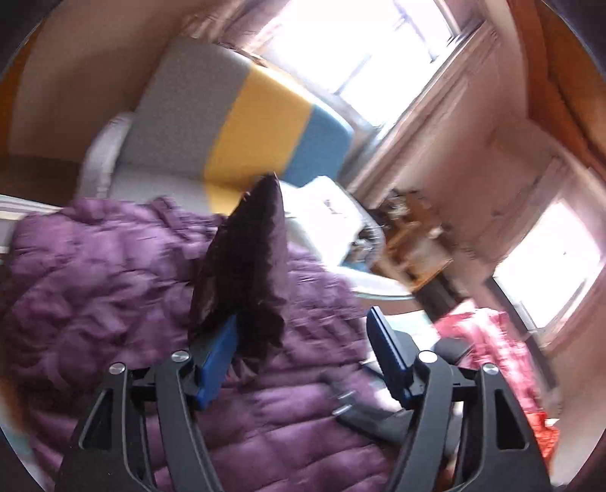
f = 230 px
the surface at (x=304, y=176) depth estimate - 120.0 cm.
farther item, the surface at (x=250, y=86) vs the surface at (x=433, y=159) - The surface at (x=433, y=159).
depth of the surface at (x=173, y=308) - 17.7 cm.
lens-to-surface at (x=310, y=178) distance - 123.5 cm.
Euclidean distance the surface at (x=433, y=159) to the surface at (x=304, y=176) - 170.2 cm.
